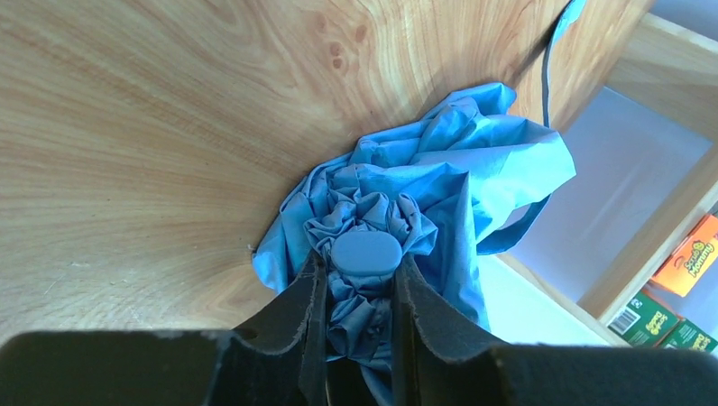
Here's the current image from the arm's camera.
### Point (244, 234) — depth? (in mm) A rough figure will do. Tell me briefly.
Measured from the camera, point (244, 234) is 139 mm away.

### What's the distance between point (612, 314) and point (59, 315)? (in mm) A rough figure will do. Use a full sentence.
The vector from point (612, 314) to point (59, 315) has a length of 571 mm.

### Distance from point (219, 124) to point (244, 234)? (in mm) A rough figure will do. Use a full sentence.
Point (219, 124) lies at a distance from point (244, 234) of about 50 mm.

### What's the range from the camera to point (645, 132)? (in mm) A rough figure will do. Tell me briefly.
Point (645, 132) is at a depth of 718 mm.

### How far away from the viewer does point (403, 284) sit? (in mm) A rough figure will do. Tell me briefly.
The image puts point (403, 284) at a depth of 106 mm.

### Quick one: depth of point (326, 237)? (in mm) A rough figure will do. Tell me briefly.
The distance between the lens and point (326, 237) is 132 mm.

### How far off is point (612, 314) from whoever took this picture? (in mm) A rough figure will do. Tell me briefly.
The image puts point (612, 314) at a depth of 487 mm.

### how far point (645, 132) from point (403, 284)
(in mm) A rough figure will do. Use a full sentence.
The segment joining point (645, 132) and point (403, 284) has a length of 823 mm.

